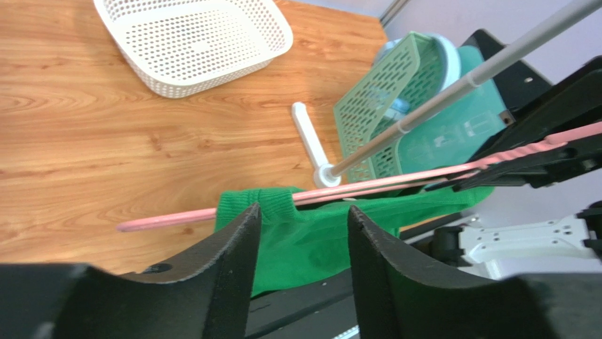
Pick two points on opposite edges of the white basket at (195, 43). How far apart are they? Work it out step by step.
Real size: about 32.4 cm
Edges: (120, 48), (288, 48)
Apparent size = 288 - 120 = 168 px
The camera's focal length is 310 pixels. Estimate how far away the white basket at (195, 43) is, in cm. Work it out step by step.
Distance from the camera = focal length * real size / apparent size = 310 * 32.4 / 168 = 59.8 cm
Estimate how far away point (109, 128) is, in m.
0.519
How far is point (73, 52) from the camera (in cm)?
53.5
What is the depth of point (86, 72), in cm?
53.3
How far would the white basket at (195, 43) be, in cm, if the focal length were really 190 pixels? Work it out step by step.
Distance from the camera = focal length * real size / apparent size = 190 * 32.4 / 168 = 36.6 cm
